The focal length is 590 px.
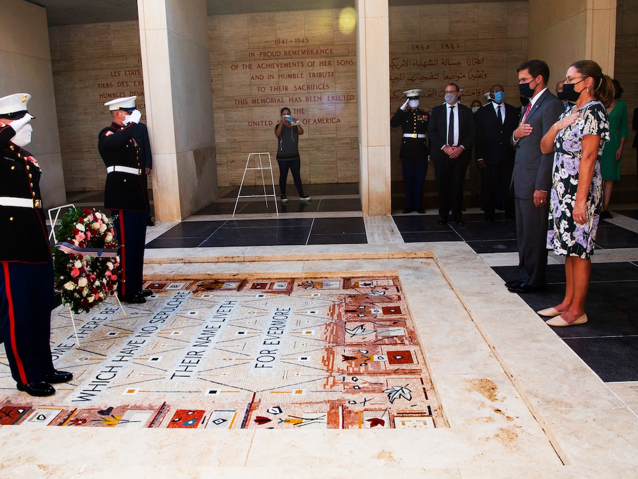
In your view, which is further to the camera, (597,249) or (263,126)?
(263,126)

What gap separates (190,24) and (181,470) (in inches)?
340

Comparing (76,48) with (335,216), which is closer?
(335,216)

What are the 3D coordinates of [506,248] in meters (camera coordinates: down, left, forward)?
(0.09, -1.92, 6.13)

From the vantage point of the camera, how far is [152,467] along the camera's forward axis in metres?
2.54

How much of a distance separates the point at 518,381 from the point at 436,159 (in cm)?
481

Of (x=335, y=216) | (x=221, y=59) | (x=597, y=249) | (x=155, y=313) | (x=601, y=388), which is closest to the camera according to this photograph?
(x=601, y=388)

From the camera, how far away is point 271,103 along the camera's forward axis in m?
12.9

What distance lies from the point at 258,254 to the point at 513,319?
9.94 feet

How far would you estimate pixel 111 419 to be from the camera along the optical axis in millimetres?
3161

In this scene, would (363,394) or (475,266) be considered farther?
(475,266)

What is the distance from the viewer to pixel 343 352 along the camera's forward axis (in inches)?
155

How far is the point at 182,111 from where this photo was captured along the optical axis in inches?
360

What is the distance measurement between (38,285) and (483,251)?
419cm

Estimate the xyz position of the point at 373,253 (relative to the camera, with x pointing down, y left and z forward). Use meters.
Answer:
(0.14, -0.57, 6.23)

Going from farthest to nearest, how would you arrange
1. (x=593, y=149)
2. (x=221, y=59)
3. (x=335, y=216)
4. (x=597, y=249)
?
(x=221, y=59) → (x=335, y=216) → (x=597, y=249) → (x=593, y=149)

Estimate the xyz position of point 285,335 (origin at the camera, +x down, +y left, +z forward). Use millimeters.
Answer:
(686, 241, 4271)

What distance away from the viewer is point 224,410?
3.21 meters

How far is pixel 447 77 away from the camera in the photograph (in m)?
12.5

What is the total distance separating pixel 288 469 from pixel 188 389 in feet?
3.74

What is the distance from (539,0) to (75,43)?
9548 millimetres

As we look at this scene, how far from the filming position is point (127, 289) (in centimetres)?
513

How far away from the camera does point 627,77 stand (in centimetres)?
1210
